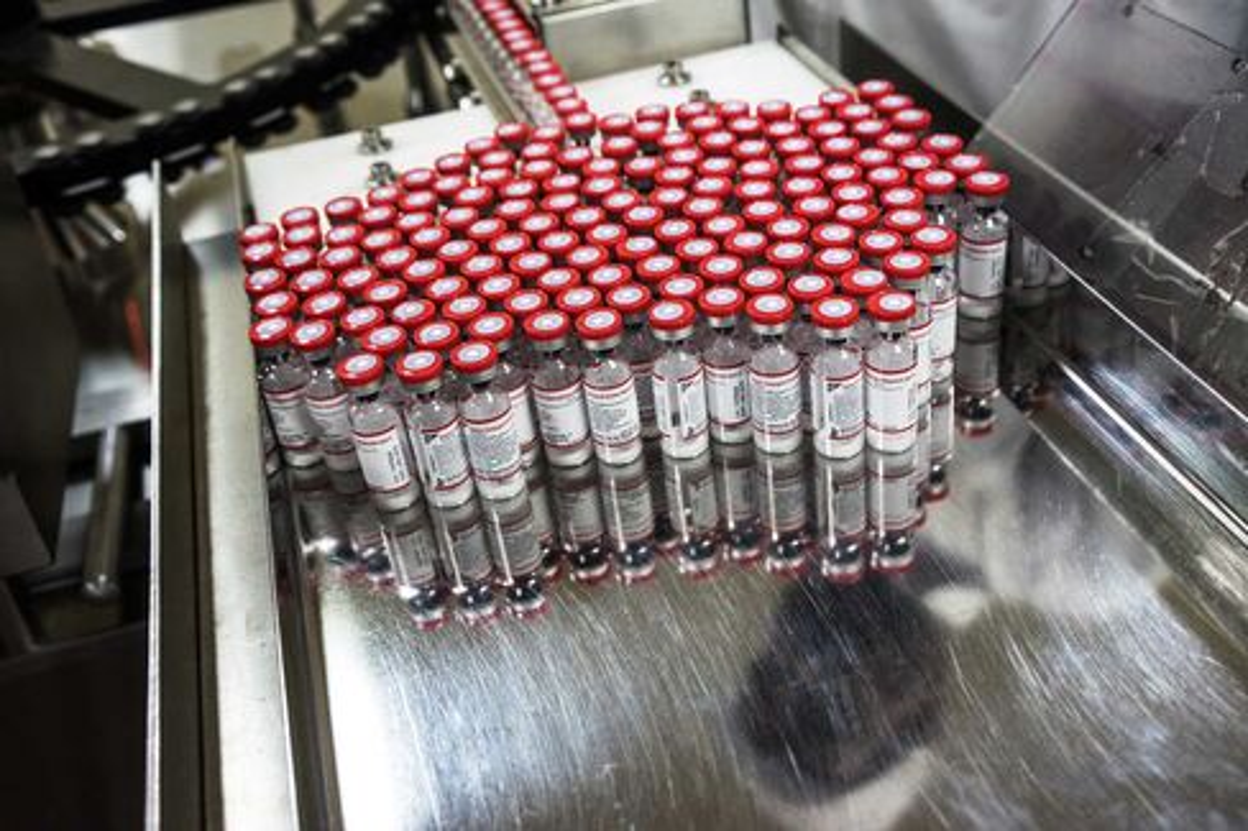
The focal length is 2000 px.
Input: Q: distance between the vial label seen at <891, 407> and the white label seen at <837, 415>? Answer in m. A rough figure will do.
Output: 0.02 metres
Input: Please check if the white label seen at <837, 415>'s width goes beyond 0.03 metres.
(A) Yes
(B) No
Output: (B)
